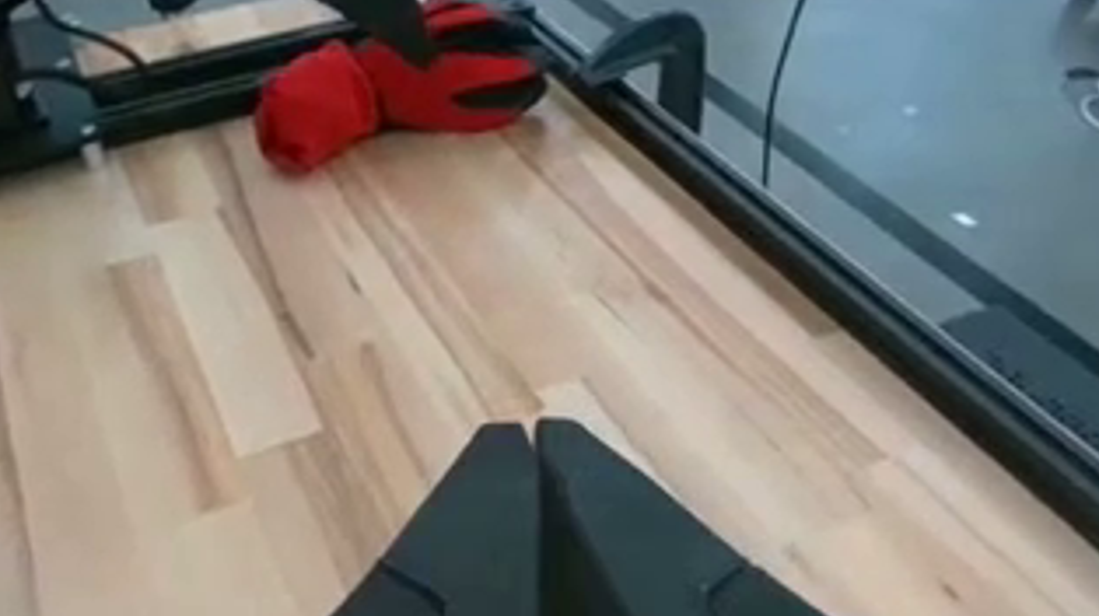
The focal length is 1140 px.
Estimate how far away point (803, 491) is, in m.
0.473
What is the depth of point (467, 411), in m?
0.523
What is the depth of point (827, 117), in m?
2.422
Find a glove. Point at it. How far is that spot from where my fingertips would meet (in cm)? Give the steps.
Where the fingertips would meet: at (529, 470), depth ≈ 10.9 cm
Glove: at (467, 96), depth ≈ 70.8 cm
Ahead = object depth - fingertip depth = 70.8 - 10.9 = 59.9 cm
Right of the fingertips ≈ 1.9 cm
Down from the fingertips ≈ -13.1 cm
Total distance = √(ahead² + right² + down²) = √(59.9² + 1.9² + (-13.1)²) = 61.3 cm
